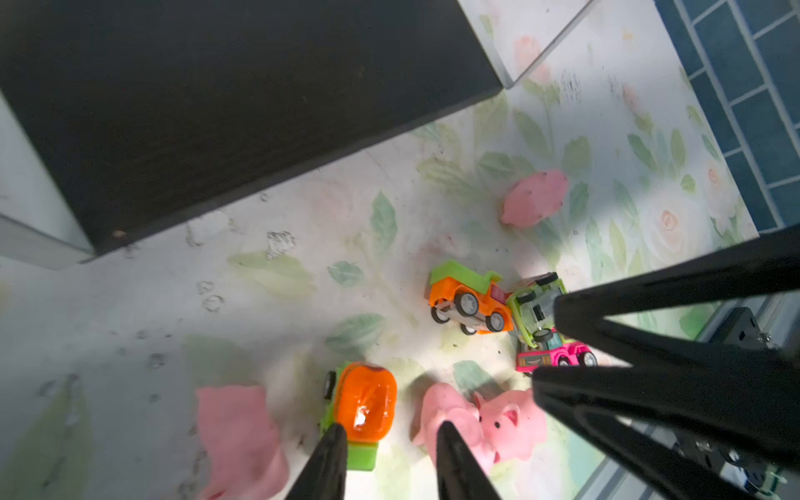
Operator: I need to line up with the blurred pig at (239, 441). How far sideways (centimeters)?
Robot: 5.8 cm to the left
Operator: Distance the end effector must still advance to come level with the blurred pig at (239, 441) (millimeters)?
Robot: 6 mm
